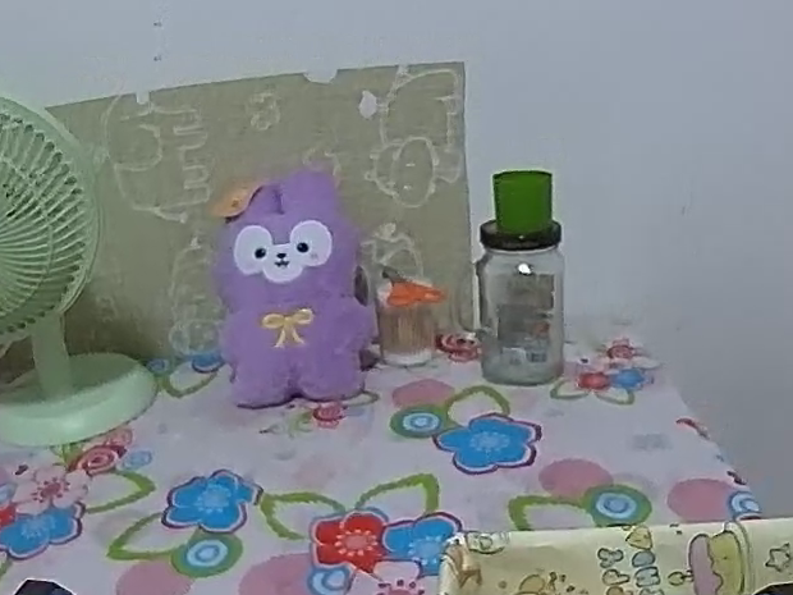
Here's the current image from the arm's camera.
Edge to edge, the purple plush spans 128 millimetres.
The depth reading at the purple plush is 687 millimetres.
